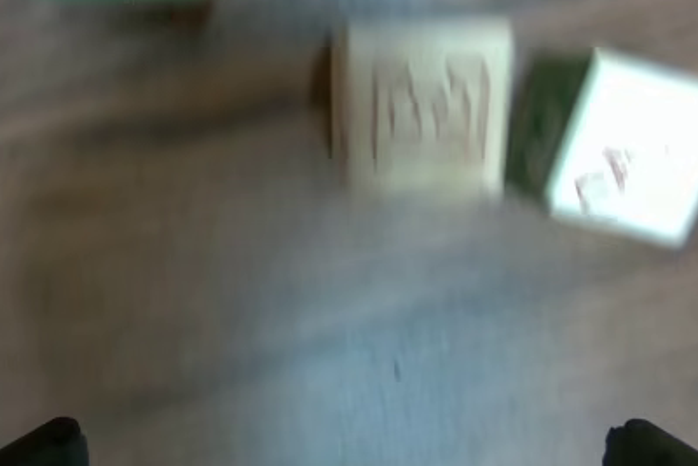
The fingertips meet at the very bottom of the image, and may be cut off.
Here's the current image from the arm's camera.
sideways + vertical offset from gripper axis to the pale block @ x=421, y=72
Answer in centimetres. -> right 1.5, up 5.6
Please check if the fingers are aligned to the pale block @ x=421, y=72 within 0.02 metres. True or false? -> false
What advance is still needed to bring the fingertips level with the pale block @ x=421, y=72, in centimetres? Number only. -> 3.5
